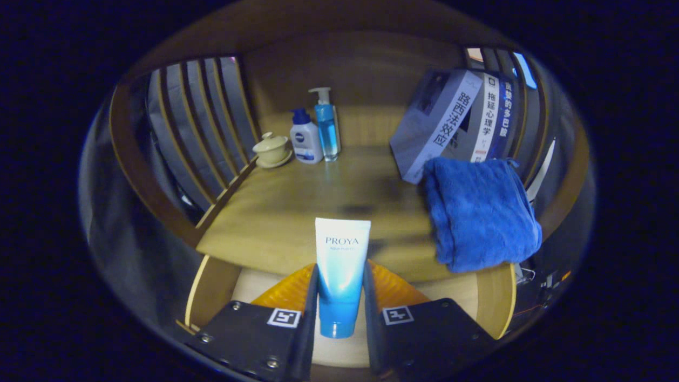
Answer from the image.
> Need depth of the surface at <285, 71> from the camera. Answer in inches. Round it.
12 inches
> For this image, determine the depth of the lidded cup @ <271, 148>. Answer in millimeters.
346 millimeters
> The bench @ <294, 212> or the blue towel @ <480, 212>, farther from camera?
The bench
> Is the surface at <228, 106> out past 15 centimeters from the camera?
Yep
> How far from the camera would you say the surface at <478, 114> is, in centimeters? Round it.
18 centimeters
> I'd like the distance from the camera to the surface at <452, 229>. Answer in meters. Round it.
0.16 meters
